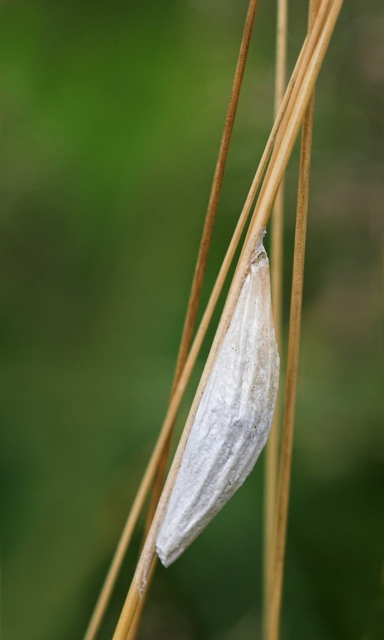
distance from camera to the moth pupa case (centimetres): 6.0
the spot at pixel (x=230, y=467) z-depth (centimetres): 6.1
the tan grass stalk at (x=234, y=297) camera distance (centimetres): 5.9
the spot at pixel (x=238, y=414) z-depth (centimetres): 6.0
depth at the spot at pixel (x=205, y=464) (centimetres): 6.1
